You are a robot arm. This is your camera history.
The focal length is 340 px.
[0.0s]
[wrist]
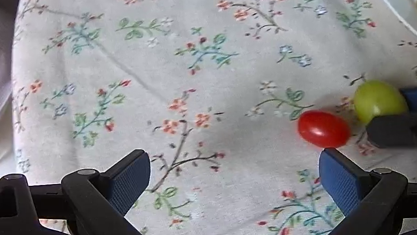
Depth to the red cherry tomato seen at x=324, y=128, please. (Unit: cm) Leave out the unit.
18.0

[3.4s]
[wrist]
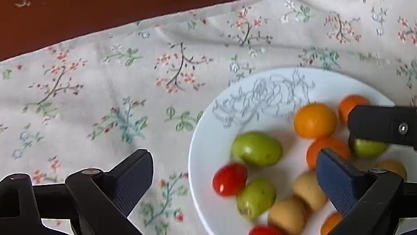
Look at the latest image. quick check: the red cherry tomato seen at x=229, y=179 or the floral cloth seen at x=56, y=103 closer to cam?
red cherry tomato

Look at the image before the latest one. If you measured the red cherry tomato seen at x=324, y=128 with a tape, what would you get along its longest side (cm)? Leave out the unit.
3.1

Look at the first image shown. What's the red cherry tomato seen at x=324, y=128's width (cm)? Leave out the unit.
2.1

